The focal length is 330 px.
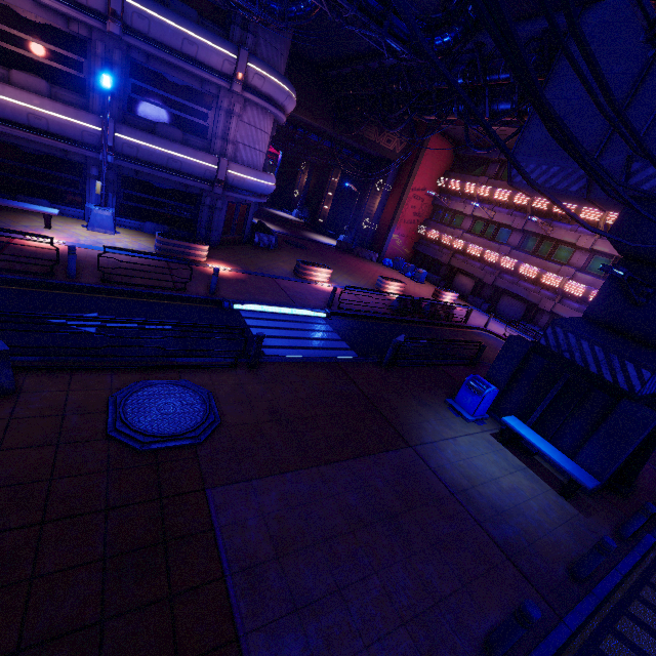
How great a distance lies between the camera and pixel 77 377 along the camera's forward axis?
6781mm

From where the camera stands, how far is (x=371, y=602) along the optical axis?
187 inches

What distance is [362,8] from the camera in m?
10.3

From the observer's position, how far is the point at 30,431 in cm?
541

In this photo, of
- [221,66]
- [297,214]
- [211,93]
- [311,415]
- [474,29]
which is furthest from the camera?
[297,214]

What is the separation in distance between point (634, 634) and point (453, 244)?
92.9 ft

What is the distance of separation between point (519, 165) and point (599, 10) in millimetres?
14128

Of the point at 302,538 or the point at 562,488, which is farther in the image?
the point at 562,488

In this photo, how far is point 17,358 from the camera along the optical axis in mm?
6738

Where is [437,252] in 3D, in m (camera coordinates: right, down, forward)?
(10.71, -7.39, 32.19)

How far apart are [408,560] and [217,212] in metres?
18.1

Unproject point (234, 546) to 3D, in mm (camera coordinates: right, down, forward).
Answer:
(-1378, 3216, 4820)

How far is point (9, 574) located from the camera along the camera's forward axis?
3.78 m

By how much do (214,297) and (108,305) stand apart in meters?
3.55

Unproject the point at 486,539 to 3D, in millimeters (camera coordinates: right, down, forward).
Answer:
(3095, 4137, 6410)

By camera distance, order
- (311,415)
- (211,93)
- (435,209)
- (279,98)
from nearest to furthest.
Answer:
(311,415) → (211,93) → (279,98) → (435,209)

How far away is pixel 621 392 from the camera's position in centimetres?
874

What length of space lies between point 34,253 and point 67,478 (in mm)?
9870

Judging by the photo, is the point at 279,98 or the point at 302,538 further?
the point at 279,98

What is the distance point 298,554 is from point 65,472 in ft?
12.4

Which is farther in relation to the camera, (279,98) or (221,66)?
(279,98)

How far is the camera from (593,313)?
31.7ft

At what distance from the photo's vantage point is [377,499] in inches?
253
